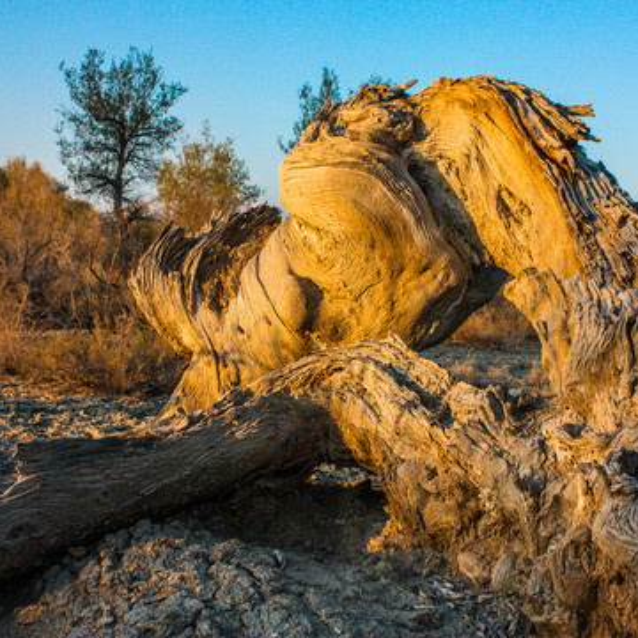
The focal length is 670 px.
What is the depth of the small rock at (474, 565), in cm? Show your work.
Opposite edges: (457, 555), (486, 577)
Actual size ≈ 17.0 cm
Apparent size = √((486 − 457)² + (577 − 555)²) = 36 px
Distance = focal length × actual size / apparent size = 670 × 17.0 / 36 = 316.4 cm
